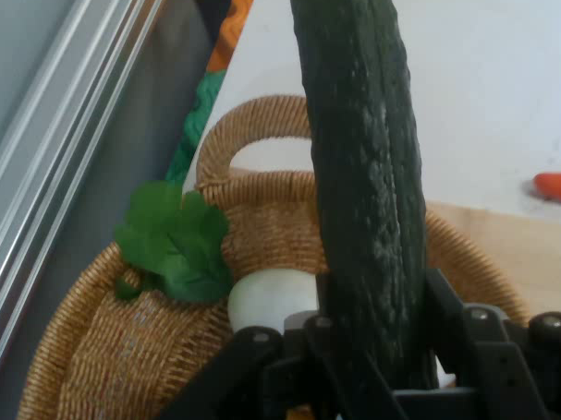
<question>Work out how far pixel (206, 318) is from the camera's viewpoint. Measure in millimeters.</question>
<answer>354mm</answer>
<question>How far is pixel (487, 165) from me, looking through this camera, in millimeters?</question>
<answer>403mm</answer>
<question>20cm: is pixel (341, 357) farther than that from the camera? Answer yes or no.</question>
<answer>no</answer>
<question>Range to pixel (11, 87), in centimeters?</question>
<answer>42.8cm</answer>
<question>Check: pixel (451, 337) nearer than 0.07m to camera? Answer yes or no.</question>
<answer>no</answer>
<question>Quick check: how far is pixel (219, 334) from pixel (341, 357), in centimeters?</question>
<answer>24.8cm</answer>
